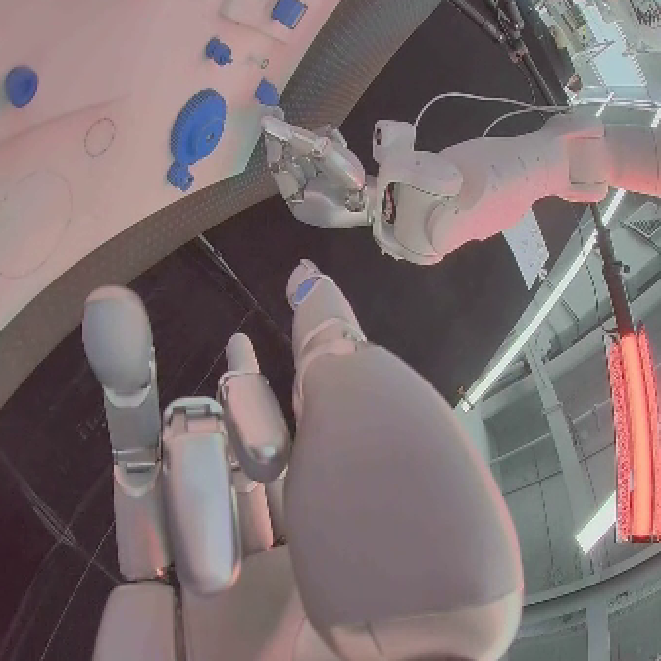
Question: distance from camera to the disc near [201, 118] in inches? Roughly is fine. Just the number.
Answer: 7

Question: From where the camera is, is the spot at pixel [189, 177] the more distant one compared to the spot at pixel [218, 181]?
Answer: nope

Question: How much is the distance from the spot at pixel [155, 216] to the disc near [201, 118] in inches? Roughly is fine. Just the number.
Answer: 4

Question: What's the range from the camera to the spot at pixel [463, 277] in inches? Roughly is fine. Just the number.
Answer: 42

